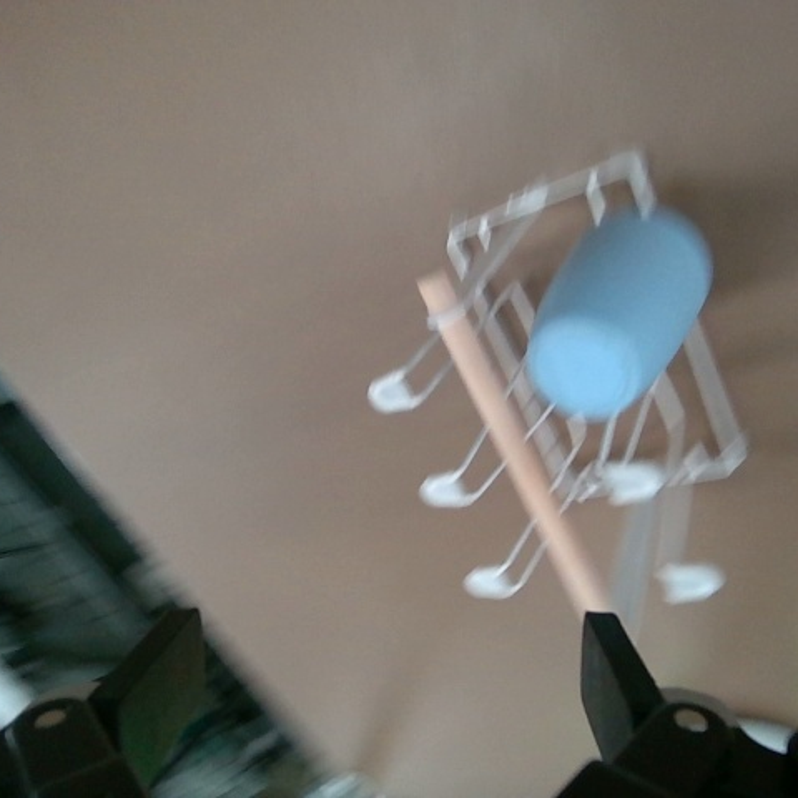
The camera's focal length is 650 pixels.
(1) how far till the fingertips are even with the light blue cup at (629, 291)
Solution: Approximately 12.8 cm
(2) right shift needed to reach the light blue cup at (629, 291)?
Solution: Yep
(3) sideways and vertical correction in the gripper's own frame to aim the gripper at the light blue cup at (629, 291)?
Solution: 9.7 cm to the right, 10.2 cm up
